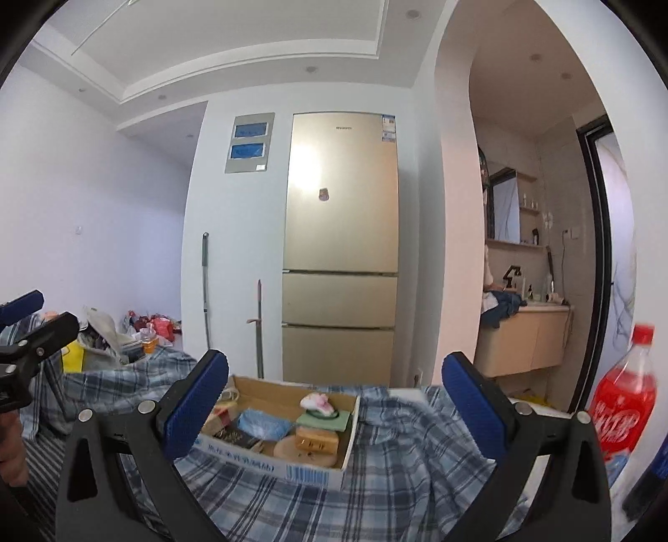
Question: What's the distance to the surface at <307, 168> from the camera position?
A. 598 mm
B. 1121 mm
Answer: B. 1121 mm

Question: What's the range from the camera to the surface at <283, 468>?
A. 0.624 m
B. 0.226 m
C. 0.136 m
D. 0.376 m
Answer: B. 0.226 m

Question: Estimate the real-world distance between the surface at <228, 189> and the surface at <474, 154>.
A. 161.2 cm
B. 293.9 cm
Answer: A. 161.2 cm

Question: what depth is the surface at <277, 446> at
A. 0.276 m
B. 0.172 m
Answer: A. 0.276 m

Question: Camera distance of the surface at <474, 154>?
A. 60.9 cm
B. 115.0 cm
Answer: B. 115.0 cm

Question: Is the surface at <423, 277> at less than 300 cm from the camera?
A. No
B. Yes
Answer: B. Yes

